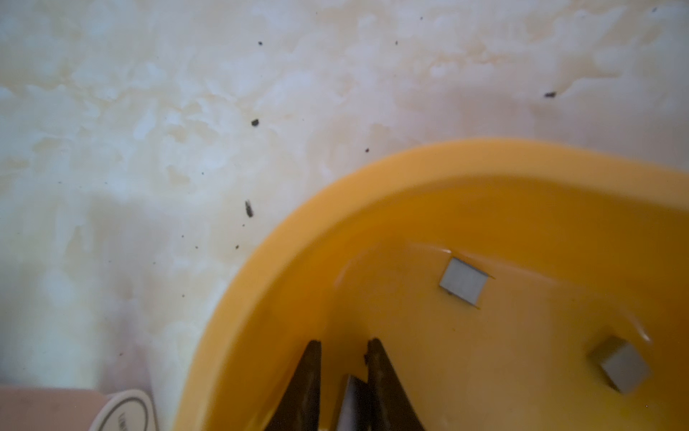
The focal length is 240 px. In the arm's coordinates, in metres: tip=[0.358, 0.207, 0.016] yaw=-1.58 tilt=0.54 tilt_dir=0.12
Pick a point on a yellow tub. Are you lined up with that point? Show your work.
Yellow tub: pixel (604, 284)
Spot straight below the gripper: (340, 347)
Error right in the picture ≈ 0.103 m
Error up in the picture ≈ 0.025 m
Picture right, in the arm's axes = (cos(yaw), sin(yaw)) = (cos(-1.58), sin(-1.58)) = (-0.009, -1.000)
Picture up, in the arm's axes = (-sin(yaw), cos(yaw)) = (1.000, -0.009)
Move = error right × picture right + error up × picture up = 0.103 × (-0.009, -1.000) + 0.025 × (1.000, -0.009) = (0.024, -0.103) m
Goal = tip + move = (0.358, 0.207) + (0.024, -0.103) = (0.382, 0.104) m
Distance to move = √(0.024² + (-0.103)²) = 0.106 m
Lined up (within 0.02 m)? 0.106 ≥ 0.02, so no
